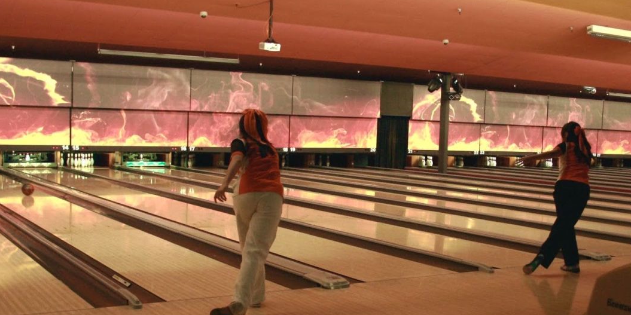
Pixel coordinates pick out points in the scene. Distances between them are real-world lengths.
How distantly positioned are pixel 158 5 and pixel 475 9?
4.30m

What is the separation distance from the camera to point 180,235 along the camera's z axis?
5.56 metres

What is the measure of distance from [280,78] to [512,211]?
7731 millimetres

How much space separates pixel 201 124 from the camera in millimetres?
13950

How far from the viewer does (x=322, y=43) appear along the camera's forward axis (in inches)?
436

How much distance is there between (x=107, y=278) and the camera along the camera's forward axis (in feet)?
12.7

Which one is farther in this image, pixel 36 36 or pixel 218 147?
pixel 218 147

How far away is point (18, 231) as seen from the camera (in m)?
5.52

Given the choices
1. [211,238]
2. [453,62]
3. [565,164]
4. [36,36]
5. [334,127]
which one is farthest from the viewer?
[334,127]

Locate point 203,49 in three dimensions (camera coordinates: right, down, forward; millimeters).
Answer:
(-1879, -1820, 11108)

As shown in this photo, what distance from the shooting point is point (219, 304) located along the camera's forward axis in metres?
3.41

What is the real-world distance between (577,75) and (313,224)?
973cm

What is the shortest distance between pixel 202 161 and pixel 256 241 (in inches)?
480

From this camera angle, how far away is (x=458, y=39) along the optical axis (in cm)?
1046

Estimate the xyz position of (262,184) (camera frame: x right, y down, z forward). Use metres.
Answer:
(-0.25, 0.13, 3.15)

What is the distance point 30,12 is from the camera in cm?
898

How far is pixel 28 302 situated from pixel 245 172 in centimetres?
130

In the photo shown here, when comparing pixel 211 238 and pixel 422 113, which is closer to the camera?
pixel 211 238

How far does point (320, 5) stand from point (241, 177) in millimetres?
5974

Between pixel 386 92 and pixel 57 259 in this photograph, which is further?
pixel 386 92

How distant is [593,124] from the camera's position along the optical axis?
61.8 ft

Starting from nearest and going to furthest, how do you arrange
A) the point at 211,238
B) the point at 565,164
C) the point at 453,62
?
1. the point at 565,164
2. the point at 211,238
3. the point at 453,62

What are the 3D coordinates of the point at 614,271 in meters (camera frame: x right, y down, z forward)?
(1.17, 0.45, 2.55)
